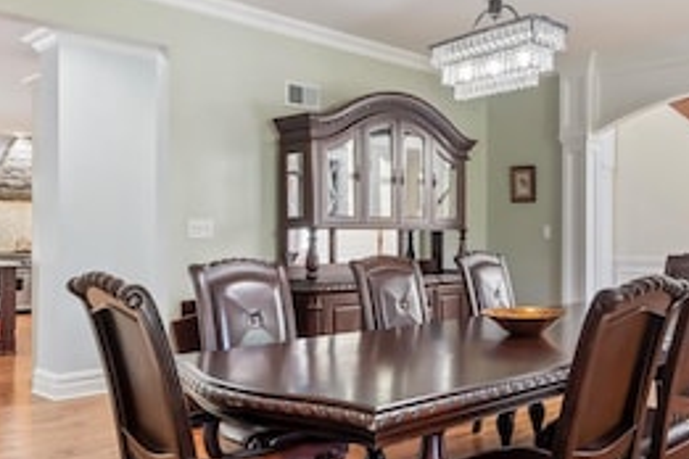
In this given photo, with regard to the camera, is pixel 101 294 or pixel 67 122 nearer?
pixel 101 294

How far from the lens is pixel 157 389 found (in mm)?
1908

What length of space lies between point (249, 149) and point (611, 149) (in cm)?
290

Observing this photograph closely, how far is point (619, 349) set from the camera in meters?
1.80

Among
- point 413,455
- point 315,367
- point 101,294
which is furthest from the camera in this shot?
point 413,455

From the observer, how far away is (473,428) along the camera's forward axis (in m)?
3.94

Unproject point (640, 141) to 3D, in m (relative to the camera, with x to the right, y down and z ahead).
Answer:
(3.16, -0.94, 7.58)

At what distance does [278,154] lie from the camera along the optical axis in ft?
17.1

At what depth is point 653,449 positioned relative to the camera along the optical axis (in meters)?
2.18

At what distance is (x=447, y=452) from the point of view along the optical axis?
3.69m

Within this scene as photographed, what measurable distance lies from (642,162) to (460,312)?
3.49 metres

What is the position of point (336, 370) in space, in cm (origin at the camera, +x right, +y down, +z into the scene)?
(-1, 42, 228)

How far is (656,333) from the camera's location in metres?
1.89

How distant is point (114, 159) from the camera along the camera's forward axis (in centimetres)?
594

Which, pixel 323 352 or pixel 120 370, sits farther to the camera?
pixel 323 352

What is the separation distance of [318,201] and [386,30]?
52.9 inches

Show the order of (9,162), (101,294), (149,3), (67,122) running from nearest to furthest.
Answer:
(101,294) < (149,3) < (67,122) < (9,162)

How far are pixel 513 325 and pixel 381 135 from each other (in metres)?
2.61

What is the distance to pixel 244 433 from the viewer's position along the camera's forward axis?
2.77 metres

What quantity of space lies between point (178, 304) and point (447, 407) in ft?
10.2

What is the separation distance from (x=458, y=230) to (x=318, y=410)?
13.4 feet

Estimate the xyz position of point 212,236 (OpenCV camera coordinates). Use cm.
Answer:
(-77, 5, 497)
